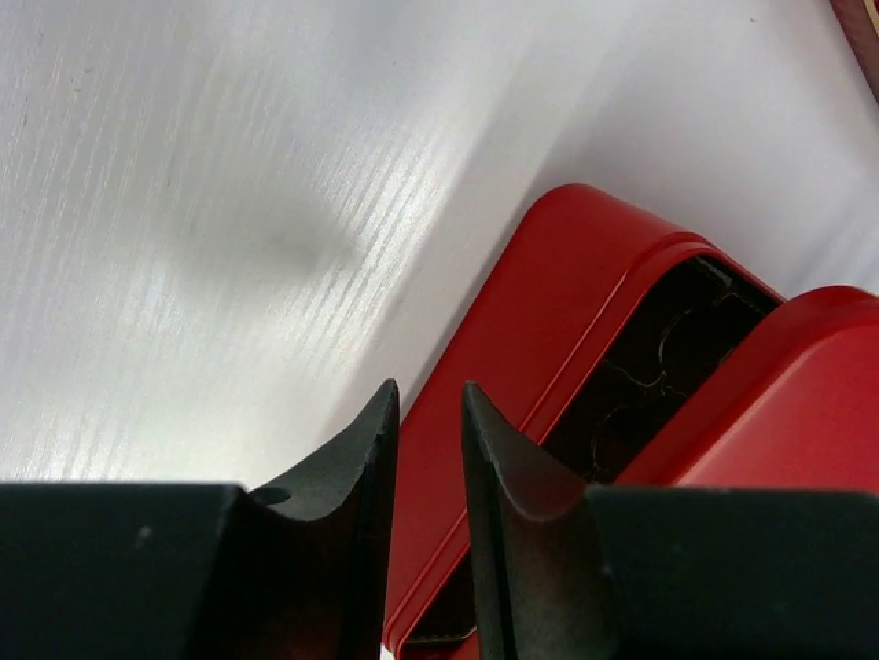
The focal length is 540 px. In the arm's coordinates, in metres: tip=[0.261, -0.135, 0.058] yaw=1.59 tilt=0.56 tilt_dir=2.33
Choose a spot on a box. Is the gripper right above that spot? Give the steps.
Box: pixel (536, 330)
Spot straight below the gripper: (373, 326)
Error right in the picture ≈ 0.042 m
Error up in the picture ≈ 0.007 m
Picture right, in the arm's axes = (cos(yaw), sin(yaw)) = (cos(1.59), sin(1.59)) = (-0.019, 1.000)
Picture up, in the arm's axes = (-sin(yaw), cos(yaw)) = (-1.000, -0.019)
Move = error right * picture right + error up * picture up = 0.042 * (-0.019, 1.000) + 0.007 * (-1.000, -0.019) = (-0.008, 0.042) m
Goal = tip + move = (0.261, -0.135) + (-0.008, 0.042) = (0.253, -0.093) m
Length of the move = sqrt((-0.008)^2 + 0.042^2) = 0.043 m
Lined up (within 0.02 m)? 0.043 >= 0.02, so no
